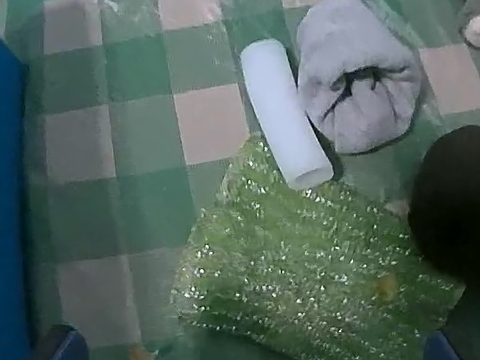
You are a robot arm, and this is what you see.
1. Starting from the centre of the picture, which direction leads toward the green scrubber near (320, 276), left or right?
right
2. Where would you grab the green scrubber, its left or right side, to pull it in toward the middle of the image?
left
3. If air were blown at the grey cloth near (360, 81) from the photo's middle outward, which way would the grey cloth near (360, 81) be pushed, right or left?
right
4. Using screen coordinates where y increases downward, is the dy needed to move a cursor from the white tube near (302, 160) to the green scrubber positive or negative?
positive
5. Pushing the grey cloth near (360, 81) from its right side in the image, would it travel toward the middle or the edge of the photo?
the middle
